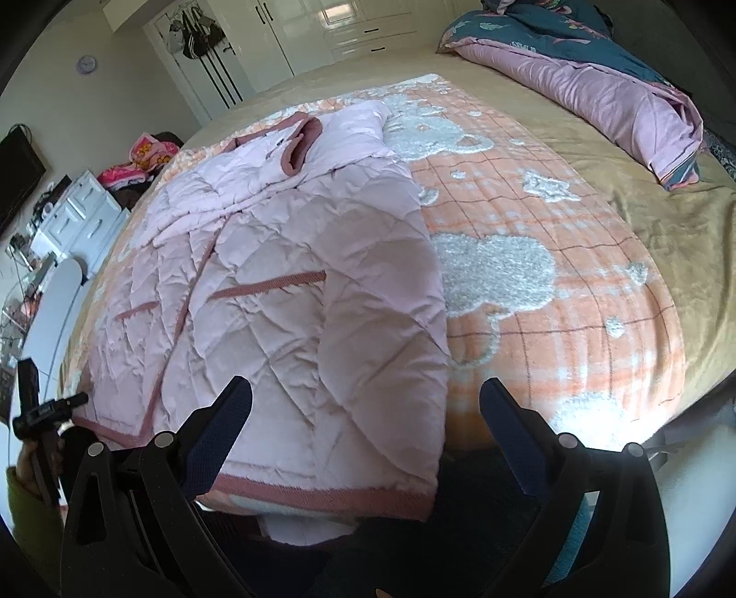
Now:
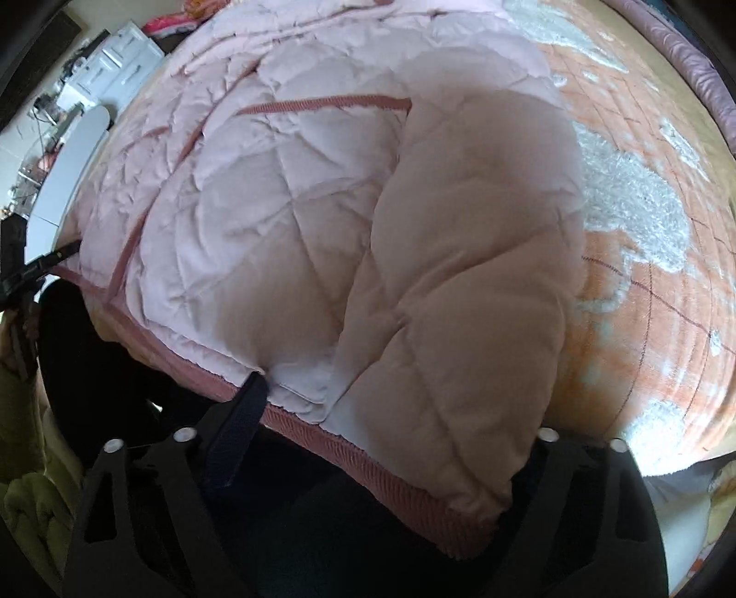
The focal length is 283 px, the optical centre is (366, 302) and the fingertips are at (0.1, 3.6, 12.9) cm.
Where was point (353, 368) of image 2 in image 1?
[328, 447]
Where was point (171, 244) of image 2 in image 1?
[194, 398]
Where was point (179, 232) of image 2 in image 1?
[196, 388]
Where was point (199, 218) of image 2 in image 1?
[210, 378]
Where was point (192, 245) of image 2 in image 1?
[209, 396]
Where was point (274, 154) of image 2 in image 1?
[249, 330]
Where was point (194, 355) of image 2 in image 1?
[226, 467]
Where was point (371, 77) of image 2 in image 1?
[297, 256]
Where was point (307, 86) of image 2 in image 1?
[257, 269]
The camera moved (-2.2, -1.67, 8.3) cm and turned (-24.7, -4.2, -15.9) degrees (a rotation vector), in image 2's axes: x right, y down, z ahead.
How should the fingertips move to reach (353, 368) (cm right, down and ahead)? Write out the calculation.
In image 1: (328, 447)
Lens distortion: too large to triangulate
Depth by eye ≈ 10.4 cm
Right of the camera = (x − centre x) × depth ÷ focal length = (353 − 366) × 10.4 ÷ 283 = -0.5 cm
Down from the camera = (y − centre y) × depth ÷ focal length = (368 − 302) × 10.4 ÷ 283 = 2.4 cm
From the fingertips = (right, down, depth) − fingertips = (-0.5, 2.4, 10.4) − (0.1, 3.6, 12.9) = (-0.6, -1.2, -2.5) cm
Is that point where the fingertips would close? maybe
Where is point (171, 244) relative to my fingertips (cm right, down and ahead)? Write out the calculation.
In image 1: (194, 398)
Lens distortion: too large to triangulate
Depth by eye ≈ 14.8 cm
Right of the camera ≈ -12.5 cm
Down from the camera ≈ -3.7 cm
From the fingertips = (right, down, depth) − fingertips = (-12.5, -3.7, 14.8) − (0.1, 3.6, 12.9) = (-12.6, -7.3, 1.9) cm
Is that point where the fingertips would close? no
